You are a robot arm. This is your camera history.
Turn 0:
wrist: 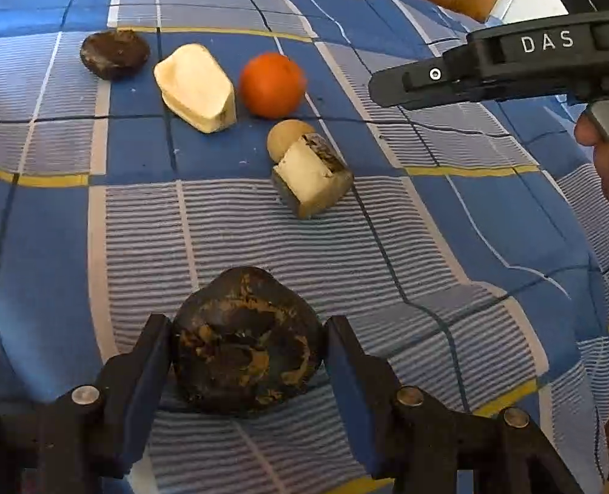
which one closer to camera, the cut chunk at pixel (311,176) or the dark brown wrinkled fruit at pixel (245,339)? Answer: the dark brown wrinkled fruit
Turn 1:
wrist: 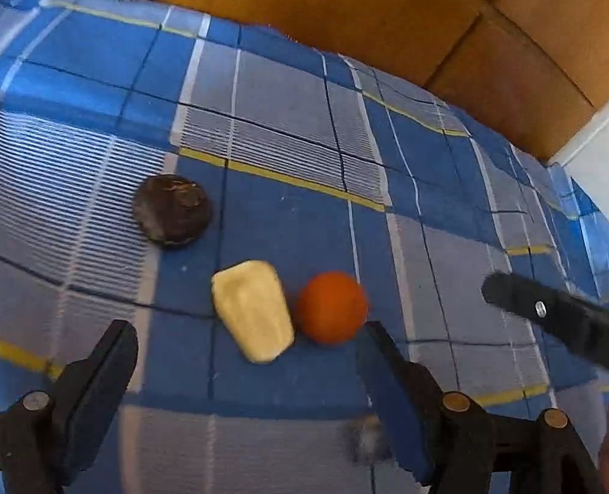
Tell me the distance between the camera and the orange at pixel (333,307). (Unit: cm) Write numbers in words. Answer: nineteen centimetres
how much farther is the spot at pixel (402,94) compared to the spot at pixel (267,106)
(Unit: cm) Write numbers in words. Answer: fourteen centimetres
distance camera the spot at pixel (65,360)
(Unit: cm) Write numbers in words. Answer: thirteen centimetres
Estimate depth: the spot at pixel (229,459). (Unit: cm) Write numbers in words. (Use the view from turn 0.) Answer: ten centimetres
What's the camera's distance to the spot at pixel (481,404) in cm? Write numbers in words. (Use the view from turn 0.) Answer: fourteen centimetres
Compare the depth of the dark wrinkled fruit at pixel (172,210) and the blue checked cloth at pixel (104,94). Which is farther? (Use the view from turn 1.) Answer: the blue checked cloth
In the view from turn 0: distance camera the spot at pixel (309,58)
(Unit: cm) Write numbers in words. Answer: twenty-seven centimetres
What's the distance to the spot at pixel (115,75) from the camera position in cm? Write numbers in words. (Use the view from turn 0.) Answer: nineteen centimetres
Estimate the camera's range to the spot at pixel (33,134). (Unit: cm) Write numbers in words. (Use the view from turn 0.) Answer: fifteen centimetres
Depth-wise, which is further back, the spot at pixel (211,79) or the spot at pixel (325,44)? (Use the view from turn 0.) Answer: the spot at pixel (325,44)
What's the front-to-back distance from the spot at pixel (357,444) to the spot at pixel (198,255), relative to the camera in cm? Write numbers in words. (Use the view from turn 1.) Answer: three centimetres
